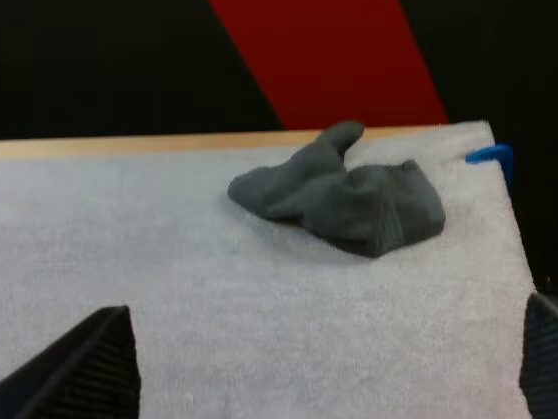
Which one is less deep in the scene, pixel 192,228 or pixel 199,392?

pixel 199,392

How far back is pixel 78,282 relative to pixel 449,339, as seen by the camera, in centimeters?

10.8 centimetres

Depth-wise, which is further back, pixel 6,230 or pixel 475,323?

pixel 6,230

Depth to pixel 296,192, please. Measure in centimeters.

65.1 centimetres

